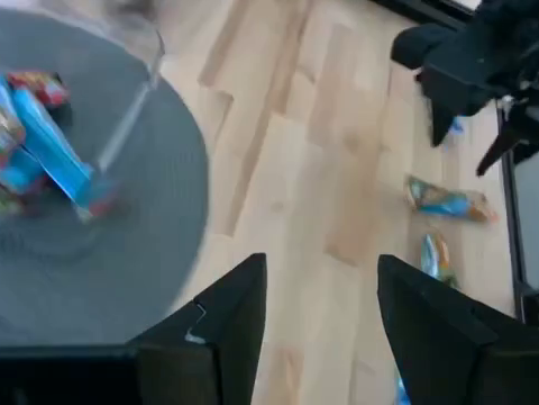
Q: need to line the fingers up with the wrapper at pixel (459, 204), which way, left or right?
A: right
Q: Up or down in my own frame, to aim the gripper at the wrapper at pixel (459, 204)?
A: down
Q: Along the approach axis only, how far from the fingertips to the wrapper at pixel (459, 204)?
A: 29.1 centimetres
